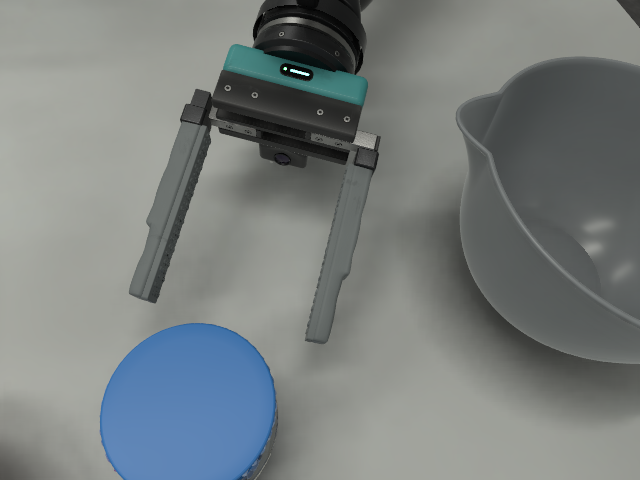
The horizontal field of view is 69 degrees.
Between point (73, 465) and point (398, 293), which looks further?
point (398, 293)

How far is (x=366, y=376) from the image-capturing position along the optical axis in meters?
0.279

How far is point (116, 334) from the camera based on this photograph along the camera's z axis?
270 mm

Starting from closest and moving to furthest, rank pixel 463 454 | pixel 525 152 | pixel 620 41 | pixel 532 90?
pixel 463 454, pixel 532 90, pixel 525 152, pixel 620 41

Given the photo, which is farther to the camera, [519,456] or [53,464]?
[519,456]

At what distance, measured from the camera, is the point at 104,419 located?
0.164 metres

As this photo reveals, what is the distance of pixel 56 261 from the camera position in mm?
287

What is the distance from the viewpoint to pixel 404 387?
0.917ft

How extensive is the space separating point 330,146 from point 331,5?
0.076 meters

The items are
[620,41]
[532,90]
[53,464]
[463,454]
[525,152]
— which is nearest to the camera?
[53,464]

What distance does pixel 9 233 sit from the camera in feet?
0.957

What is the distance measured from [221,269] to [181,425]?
0.469ft

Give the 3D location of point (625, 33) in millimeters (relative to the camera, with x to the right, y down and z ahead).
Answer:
(335, -226, 510)

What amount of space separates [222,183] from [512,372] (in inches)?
9.12

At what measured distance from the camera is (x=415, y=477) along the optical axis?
25.5 cm

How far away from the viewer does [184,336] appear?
182 mm

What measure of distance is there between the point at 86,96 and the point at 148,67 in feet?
0.181

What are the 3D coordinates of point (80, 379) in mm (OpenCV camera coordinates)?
(-131, 77, 256)

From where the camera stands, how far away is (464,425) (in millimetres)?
273

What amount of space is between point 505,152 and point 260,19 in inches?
7.35

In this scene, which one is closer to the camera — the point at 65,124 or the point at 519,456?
the point at 519,456

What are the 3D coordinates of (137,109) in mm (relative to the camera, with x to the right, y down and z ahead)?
(-140, -100, 356)

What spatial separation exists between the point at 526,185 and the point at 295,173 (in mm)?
173
